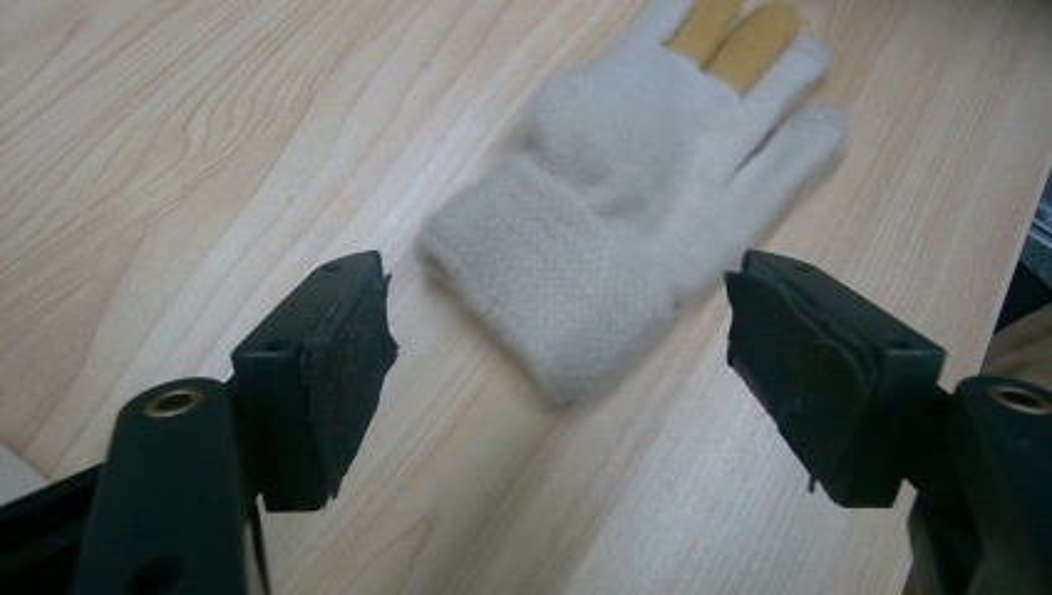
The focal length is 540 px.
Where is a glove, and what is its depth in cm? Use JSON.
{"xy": [648, 174], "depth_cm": 18.1}
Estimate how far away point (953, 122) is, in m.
0.231
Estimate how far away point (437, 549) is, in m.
0.153
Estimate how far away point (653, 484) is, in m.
0.165
